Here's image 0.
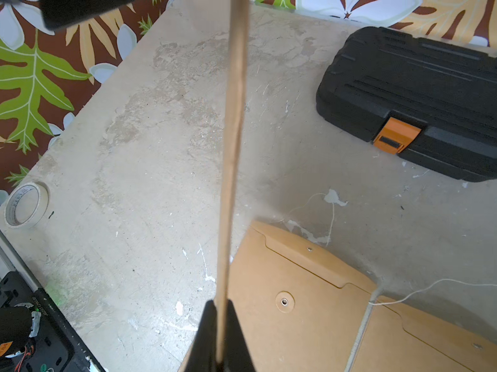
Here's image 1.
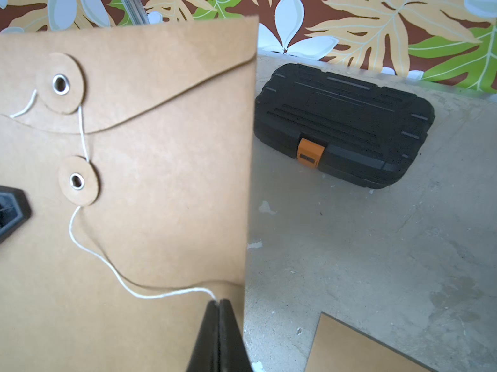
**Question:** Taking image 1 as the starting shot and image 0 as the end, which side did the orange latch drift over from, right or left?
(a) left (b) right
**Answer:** (a) left

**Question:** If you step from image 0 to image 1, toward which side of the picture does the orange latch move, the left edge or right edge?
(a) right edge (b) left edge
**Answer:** (b) left edge

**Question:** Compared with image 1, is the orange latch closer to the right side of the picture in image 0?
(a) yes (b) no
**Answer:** (a) yes

